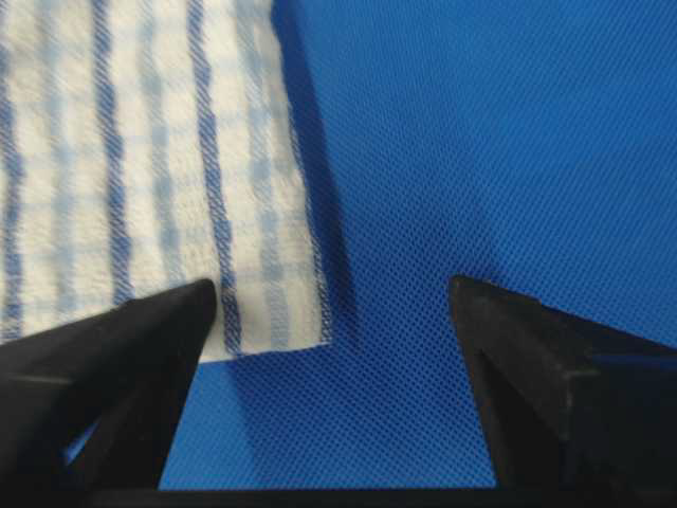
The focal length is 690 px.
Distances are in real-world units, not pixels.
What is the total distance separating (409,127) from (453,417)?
0.067 m

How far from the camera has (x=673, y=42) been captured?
15.9 centimetres

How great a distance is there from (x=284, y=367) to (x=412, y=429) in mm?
32

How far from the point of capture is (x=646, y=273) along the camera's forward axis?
0.156 metres

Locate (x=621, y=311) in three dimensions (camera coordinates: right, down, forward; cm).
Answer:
(6.5, 1.1, 15.7)

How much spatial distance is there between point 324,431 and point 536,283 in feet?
0.194

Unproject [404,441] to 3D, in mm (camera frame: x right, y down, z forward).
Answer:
(16, 40, 156)

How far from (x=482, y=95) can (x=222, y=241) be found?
6.9 centimetres

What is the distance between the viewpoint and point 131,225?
0.148m

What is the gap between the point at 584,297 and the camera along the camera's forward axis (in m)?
0.157

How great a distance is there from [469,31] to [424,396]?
0.281ft

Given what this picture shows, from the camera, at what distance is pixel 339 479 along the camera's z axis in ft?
0.508

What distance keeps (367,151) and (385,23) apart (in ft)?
0.102

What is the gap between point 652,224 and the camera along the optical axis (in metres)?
0.157

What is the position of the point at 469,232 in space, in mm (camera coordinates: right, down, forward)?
(31, -7, 158)

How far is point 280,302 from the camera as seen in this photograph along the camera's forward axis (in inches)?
5.86

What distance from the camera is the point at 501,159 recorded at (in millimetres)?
159

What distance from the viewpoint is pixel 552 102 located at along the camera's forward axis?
15.9cm
